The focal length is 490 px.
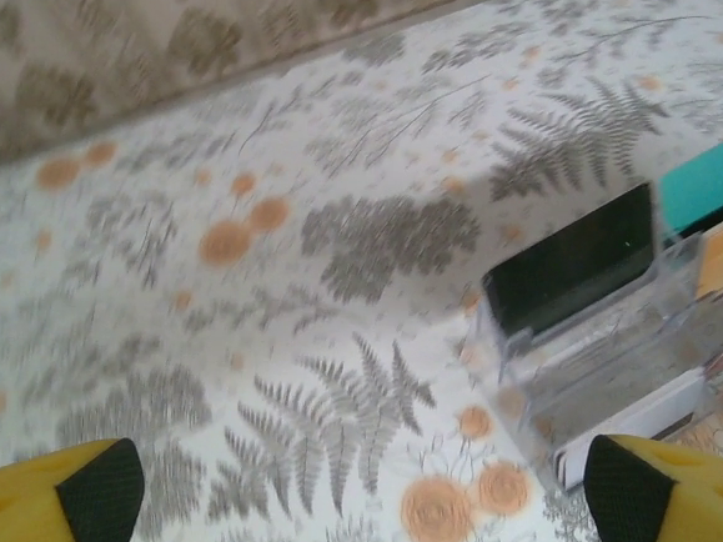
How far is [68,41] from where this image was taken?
1.295ft

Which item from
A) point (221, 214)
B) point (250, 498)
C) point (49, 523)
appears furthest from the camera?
point (221, 214)

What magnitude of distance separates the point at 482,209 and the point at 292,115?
0.183 metres

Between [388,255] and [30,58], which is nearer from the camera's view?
[388,255]

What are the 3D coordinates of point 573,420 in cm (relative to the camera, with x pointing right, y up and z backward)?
(12.8, -9.0, -29.2)

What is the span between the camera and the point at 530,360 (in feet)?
1.016

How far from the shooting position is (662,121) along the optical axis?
37.8 centimetres

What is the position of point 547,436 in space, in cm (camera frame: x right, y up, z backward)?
(11.1, -9.9, -29.0)

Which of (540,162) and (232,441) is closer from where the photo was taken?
(232,441)

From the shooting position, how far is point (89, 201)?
15.95 inches

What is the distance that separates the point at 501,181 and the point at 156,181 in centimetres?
28.0

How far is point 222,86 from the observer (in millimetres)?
447

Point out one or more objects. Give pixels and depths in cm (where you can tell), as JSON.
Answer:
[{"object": "clear tray", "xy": [623, 344]}, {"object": "black card", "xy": [570, 274], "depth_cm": 22.4}, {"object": "teal card", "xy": [711, 181], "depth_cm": 23.5}]

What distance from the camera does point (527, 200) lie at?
0.361m

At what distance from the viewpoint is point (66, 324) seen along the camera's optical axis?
357mm

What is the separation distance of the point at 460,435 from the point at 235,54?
1.263 ft

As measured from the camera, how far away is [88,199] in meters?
0.407

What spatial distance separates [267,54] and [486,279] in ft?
1.173
